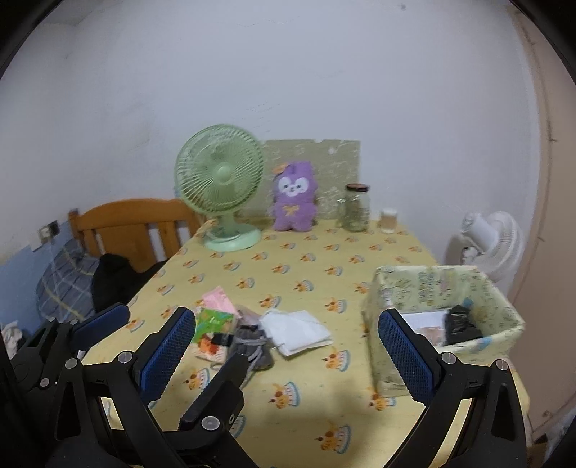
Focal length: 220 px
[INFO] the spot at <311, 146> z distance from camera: 66.9 cm
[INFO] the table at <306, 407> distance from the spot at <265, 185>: 66.8 cm
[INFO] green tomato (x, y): green tomato not found
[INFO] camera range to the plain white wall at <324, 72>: 54.8 cm
